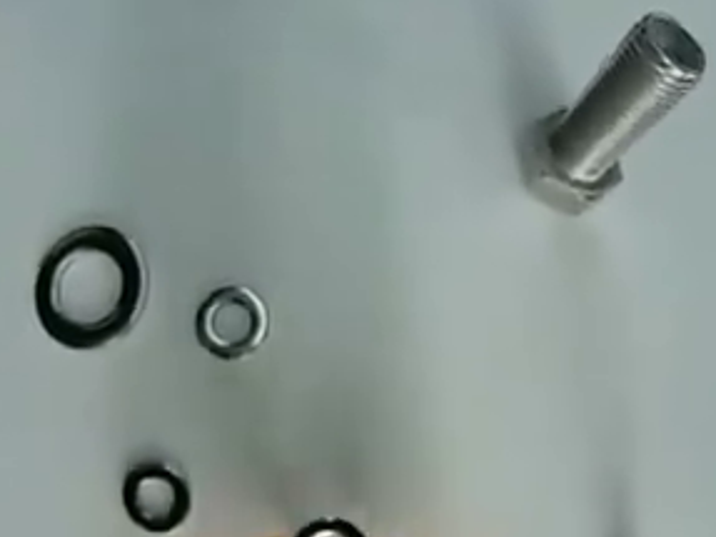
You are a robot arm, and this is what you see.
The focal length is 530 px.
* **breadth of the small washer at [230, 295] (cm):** 2
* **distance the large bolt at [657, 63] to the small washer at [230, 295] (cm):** 12
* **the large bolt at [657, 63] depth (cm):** 8
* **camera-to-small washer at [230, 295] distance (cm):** 14
